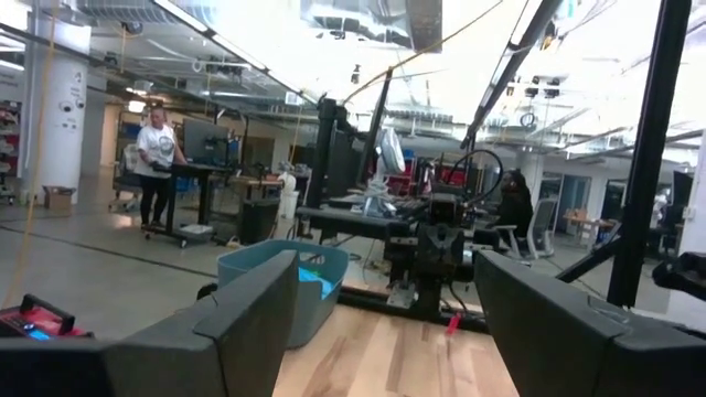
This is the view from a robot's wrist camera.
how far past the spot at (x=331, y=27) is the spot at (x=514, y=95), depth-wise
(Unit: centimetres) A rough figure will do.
92
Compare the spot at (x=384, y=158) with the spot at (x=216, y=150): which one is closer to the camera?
spot at (x=384, y=158)
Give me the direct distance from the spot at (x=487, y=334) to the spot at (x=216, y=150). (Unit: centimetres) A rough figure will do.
446
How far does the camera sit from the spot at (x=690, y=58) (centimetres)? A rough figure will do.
363
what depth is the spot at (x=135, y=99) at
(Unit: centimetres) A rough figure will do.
559
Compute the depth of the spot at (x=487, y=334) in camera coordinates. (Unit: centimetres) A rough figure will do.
73
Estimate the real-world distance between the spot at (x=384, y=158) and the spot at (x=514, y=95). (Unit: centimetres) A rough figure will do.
460
